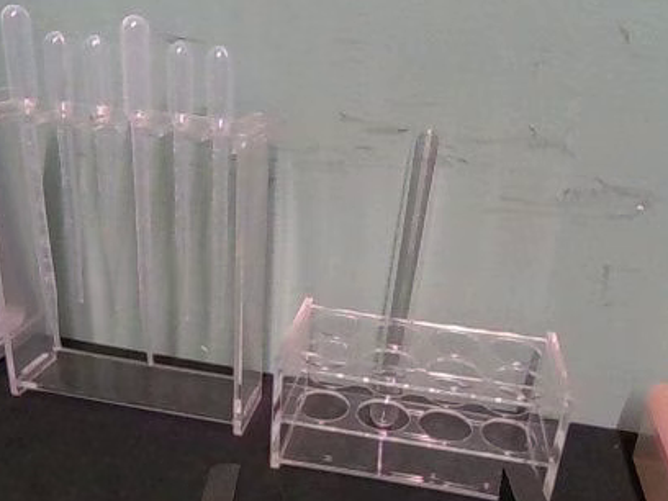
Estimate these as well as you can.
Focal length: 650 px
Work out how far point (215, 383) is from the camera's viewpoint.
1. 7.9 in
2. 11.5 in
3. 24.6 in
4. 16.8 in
4
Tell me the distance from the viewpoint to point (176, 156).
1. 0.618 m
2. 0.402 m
2
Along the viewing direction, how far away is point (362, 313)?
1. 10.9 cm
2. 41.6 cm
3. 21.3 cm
2
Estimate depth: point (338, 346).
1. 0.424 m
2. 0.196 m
1
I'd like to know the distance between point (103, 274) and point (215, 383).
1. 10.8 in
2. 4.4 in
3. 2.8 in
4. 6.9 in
2
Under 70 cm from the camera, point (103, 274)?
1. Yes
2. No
1
